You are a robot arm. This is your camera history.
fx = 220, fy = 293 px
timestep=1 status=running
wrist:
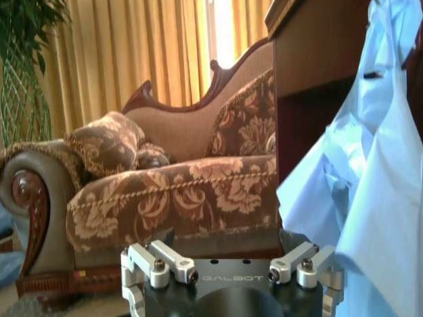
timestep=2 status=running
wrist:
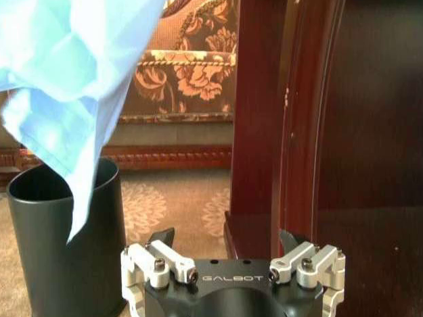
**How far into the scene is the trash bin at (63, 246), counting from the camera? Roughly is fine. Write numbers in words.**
Forty-four centimetres

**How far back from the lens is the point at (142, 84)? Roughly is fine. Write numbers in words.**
Ninety centimetres

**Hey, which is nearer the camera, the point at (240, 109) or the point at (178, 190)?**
The point at (240, 109)

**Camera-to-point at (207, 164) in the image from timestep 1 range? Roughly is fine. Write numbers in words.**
One hundred centimetres

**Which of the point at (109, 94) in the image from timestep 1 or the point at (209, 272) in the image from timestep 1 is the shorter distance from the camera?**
The point at (209, 272) in the image from timestep 1

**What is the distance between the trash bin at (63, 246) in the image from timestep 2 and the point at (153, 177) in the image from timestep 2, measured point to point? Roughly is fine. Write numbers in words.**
Seventy-one centimetres

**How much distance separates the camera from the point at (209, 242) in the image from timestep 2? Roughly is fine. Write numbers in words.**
Seventy-six centimetres

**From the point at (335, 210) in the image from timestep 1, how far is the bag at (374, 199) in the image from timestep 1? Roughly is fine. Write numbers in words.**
Nine centimetres

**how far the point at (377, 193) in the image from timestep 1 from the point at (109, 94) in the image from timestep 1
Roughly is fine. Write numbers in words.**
Two hundred sixty-four centimetres

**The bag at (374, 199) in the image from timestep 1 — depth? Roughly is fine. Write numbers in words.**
Sixteen centimetres

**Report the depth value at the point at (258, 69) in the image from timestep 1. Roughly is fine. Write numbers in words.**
One hundred eighty centimetres

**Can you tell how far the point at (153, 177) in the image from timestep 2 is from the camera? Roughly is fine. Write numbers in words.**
One hundred fifteen centimetres

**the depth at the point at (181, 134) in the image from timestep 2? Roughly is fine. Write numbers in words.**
One hundred three centimetres

